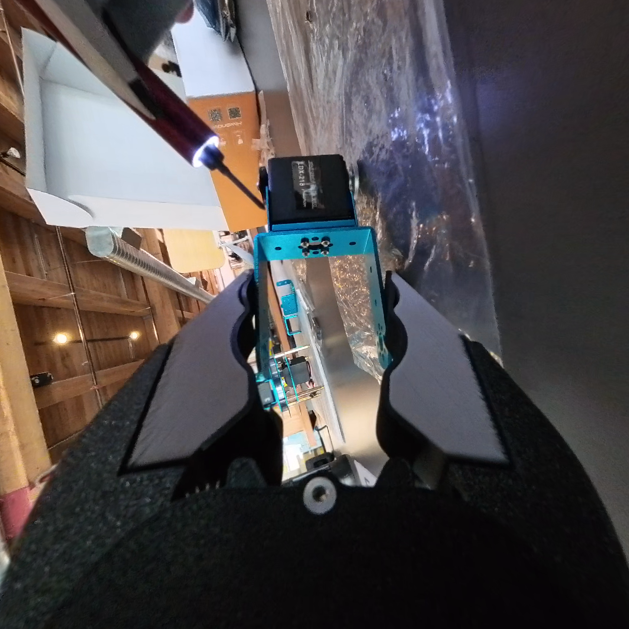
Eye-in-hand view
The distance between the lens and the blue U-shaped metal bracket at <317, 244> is 14.0 cm.
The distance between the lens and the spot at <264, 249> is 14.0 cm.
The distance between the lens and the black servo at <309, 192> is 14.1 cm.
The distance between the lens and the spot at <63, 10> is 10.7 cm.
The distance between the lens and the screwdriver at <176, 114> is 13.6 cm.
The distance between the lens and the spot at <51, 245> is 436.1 cm.
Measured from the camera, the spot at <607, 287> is 6.1 cm away.
